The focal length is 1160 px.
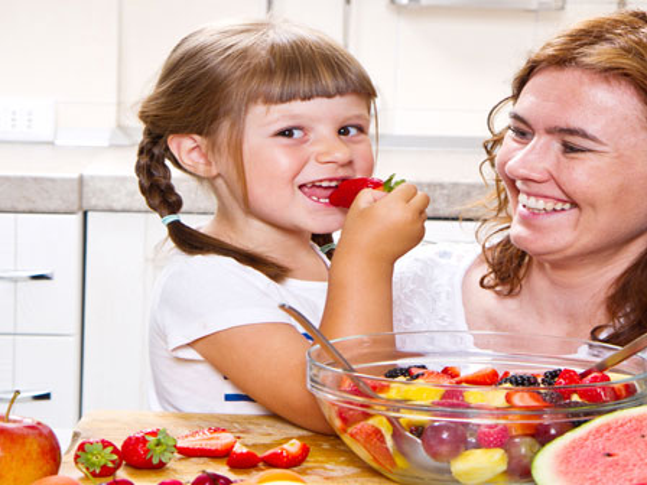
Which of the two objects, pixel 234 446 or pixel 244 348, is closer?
pixel 234 446

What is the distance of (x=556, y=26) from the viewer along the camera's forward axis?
3.29 m

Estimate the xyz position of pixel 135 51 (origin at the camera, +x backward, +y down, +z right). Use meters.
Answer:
(-3.27, -0.54, -0.53)

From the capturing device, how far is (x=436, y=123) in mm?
3383

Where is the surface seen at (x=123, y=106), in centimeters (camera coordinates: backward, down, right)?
(-329, -38, -56)

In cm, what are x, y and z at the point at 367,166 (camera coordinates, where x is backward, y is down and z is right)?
(-168, -11, 6)

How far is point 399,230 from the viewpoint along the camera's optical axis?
1.48 meters

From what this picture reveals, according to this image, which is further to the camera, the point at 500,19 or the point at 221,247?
the point at 500,19

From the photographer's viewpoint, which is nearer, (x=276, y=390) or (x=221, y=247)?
(x=276, y=390)

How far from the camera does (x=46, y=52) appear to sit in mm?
3150

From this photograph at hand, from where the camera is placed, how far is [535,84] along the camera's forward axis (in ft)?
5.26

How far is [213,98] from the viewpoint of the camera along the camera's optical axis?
1.65m

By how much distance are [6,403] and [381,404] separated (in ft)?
5.91

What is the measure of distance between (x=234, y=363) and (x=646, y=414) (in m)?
0.56

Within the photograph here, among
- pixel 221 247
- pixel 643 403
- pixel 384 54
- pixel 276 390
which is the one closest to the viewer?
pixel 643 403

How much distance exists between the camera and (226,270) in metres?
1.53

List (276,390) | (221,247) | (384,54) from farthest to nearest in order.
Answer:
(384,54) → (221,247) → (276,390)

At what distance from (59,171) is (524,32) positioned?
57.3 inches

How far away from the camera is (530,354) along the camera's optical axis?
1264 millimetres

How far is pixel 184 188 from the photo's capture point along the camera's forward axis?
2568 mm

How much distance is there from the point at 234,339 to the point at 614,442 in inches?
21.9

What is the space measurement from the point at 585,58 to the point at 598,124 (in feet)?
0.32

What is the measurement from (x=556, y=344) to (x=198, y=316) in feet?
1.50
